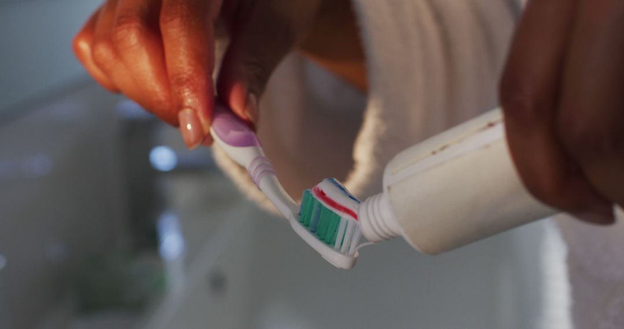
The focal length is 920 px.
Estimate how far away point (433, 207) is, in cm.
26.6
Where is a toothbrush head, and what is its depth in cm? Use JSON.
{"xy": [330, 222], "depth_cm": 30.7}
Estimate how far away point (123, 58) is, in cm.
40.2
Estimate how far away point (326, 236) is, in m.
0.312
